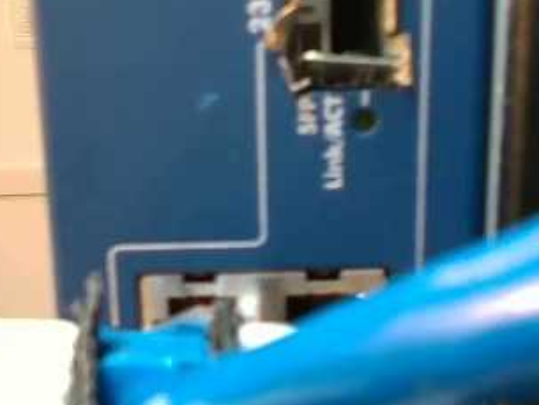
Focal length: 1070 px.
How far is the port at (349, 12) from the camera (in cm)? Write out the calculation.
Real size ≈ 1.1 cm
Edge pixels: (279, 15), (400, 10)
Size in pixels = √((400 − 279)² + (15 − 10)²) = 121 px
Depth = focal length × real size ÷ size in pixels = 1070 × 1.1 ÷ 121 = 9.7 cm
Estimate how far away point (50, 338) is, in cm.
10.4
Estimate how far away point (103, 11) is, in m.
0.104
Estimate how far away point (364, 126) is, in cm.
10.4
